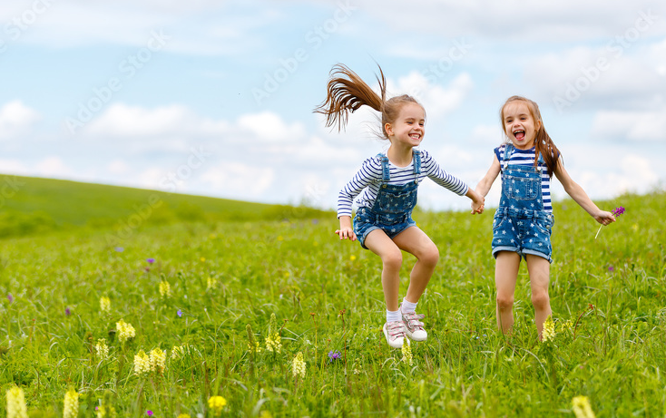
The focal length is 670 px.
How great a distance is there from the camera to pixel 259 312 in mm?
6624

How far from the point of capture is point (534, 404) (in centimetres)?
377

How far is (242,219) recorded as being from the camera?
3047 cm

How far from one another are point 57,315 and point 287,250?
3.25 metres

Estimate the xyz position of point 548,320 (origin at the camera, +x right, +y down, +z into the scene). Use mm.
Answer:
(1548, 802, 4756)

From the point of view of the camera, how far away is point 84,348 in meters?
6.26

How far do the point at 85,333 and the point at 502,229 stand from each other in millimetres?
4125

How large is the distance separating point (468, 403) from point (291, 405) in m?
1.07

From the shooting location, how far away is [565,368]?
4.41 m

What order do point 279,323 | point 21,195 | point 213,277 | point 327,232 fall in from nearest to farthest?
point 279,323, point 213,277, point 327,232, point 21,195

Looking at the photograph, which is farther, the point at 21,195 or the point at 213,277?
the point at 21,195

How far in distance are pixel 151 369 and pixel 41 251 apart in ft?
35.3

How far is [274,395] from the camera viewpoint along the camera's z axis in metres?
4.26

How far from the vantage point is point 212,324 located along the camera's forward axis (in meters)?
6.51

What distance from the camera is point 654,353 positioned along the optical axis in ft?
15.1

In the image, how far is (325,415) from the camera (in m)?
3.95

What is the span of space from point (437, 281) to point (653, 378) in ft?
10.9

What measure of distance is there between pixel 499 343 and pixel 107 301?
4230mm

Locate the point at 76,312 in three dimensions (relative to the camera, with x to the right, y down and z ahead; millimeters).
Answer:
(-2805, 1135, 7439)

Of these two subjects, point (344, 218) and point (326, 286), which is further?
point (326, 286)

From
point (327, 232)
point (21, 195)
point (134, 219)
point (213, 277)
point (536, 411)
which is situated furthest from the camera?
point (21, 195)

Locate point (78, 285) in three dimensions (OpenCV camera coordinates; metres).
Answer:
(-3.28, 0.98, 8.75)
